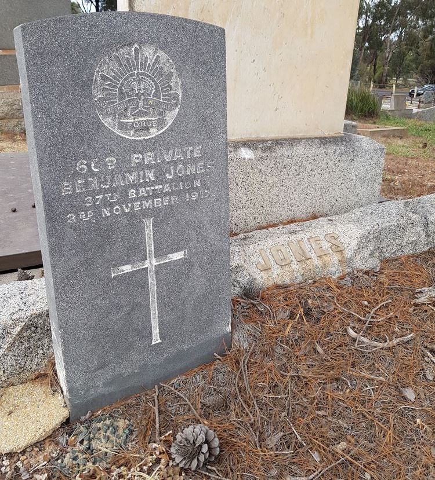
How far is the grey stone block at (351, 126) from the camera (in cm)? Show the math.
Edges: (350, 120), (350, 133)
True size ≈ 18.1 cm
Apparent size = 133 − 120 = 13 px
Focal length ≈ 450 px
Depth = focal length × true size ÷ apparent size = 450 × 18.1 ÷ 13 = 626.5 cm
